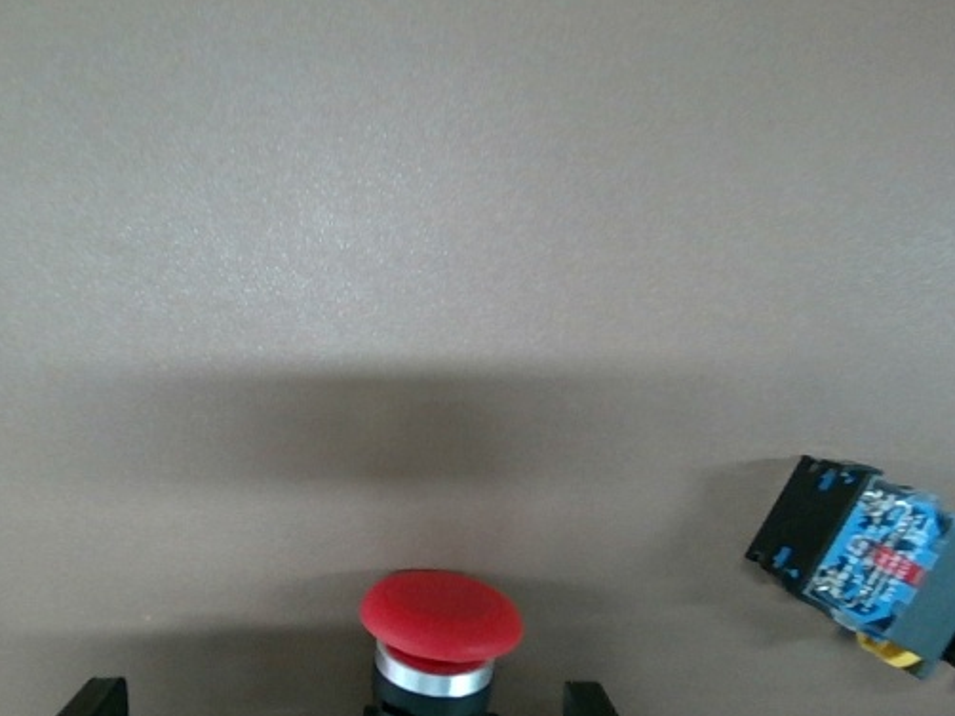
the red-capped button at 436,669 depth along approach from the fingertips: 0.8 cm.
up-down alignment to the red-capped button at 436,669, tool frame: Up by 0.3 cm.
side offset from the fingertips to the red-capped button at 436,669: Right by 2.0 cm.
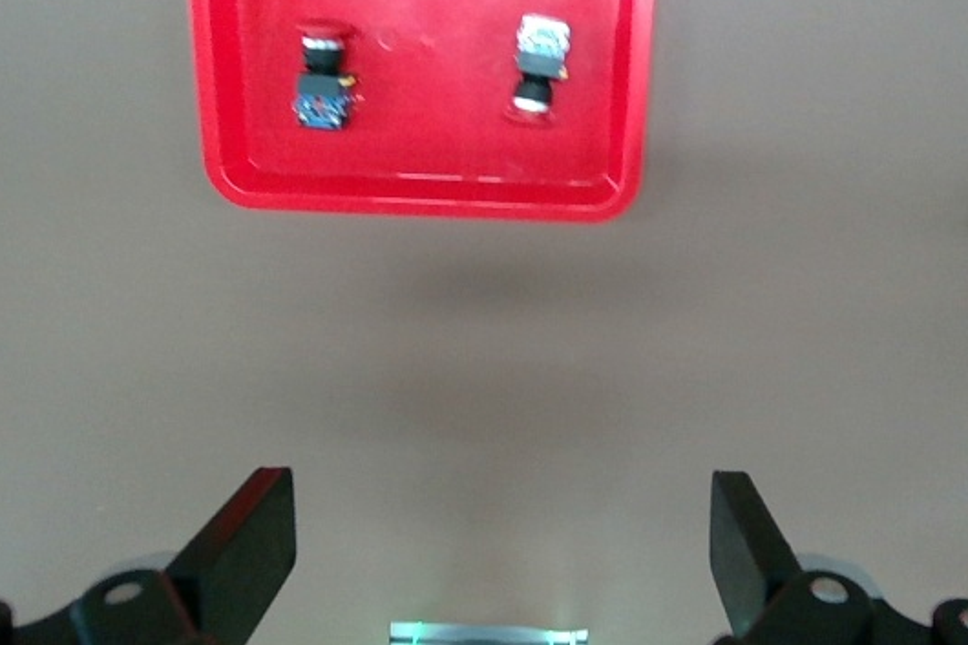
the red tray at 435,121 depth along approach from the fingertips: 40.4 cm.
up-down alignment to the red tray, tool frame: Up by 10.3 cm.
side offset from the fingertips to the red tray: Left by 8.0 cm.
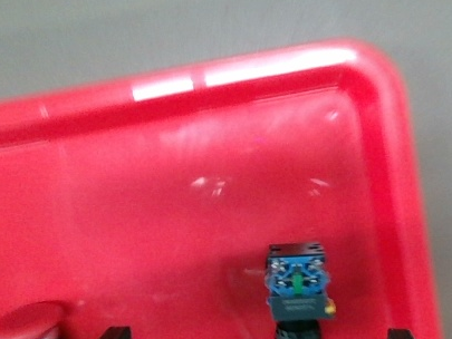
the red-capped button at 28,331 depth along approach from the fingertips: 7.4 cm.
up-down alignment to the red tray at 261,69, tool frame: Up by 11.2 cm.
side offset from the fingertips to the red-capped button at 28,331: Left by 13.6 cm.
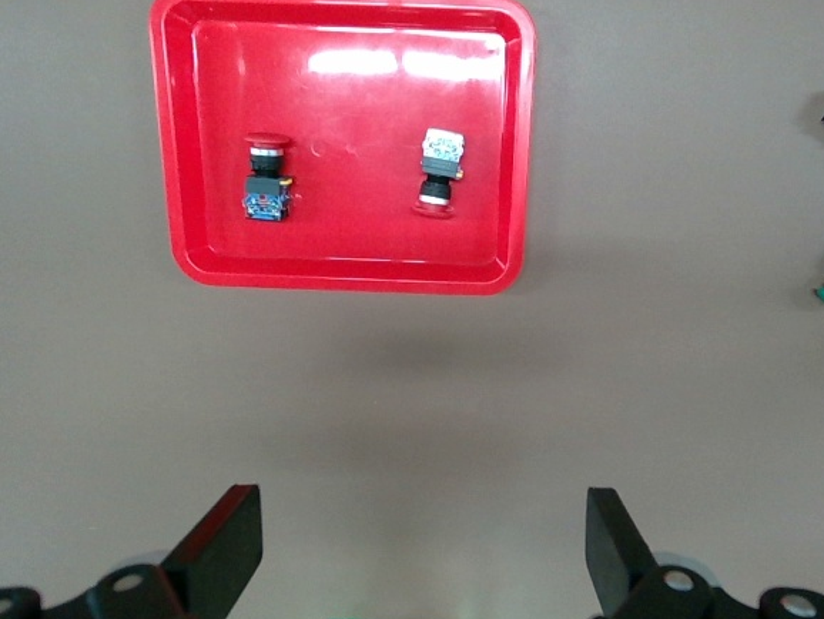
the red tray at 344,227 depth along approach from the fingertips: 38.9 cm.
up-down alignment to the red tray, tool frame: Up by 9.0 cm.
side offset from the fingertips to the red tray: Left by 10.5 cm.
